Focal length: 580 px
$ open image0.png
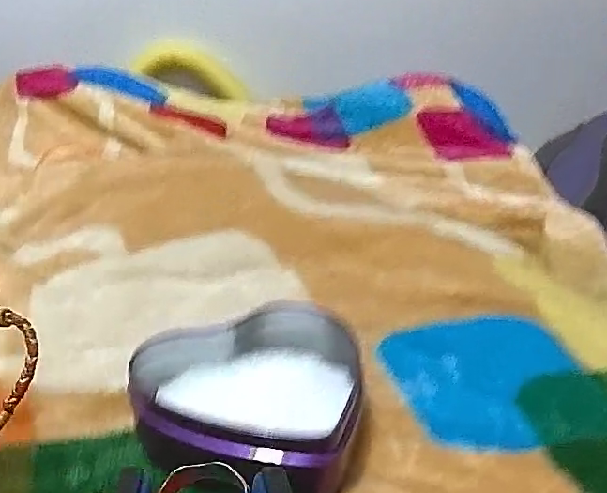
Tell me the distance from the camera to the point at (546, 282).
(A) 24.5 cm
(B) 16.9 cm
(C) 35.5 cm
C
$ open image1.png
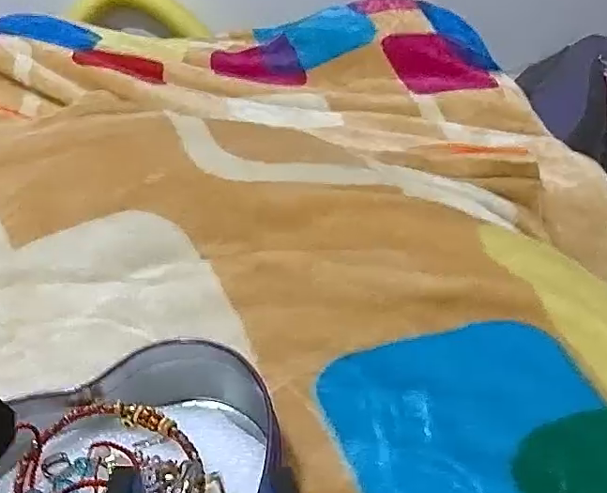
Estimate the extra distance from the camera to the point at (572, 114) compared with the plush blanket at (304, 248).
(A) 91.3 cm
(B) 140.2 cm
A
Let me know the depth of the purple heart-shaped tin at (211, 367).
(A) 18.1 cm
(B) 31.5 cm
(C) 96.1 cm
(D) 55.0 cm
A
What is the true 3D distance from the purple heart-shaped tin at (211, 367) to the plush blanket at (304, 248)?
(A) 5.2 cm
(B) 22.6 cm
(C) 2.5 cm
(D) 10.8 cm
D
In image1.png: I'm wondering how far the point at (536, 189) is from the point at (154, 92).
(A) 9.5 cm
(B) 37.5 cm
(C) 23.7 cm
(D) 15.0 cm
B
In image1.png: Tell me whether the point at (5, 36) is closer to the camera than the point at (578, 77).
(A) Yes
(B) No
A
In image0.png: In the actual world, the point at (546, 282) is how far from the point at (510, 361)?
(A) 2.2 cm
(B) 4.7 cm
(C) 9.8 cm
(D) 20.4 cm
C
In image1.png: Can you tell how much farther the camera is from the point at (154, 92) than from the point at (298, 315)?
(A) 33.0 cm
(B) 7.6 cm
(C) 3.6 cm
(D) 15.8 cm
A
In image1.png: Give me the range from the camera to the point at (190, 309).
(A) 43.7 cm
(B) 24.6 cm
B
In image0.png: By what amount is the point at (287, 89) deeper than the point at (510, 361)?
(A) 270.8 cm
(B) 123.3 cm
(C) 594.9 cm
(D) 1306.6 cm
B
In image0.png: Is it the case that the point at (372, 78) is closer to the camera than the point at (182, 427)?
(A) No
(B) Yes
A
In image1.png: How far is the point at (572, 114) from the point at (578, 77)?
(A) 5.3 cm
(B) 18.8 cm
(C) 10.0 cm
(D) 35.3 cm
C
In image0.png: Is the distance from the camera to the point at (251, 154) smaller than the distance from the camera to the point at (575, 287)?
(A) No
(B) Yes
A
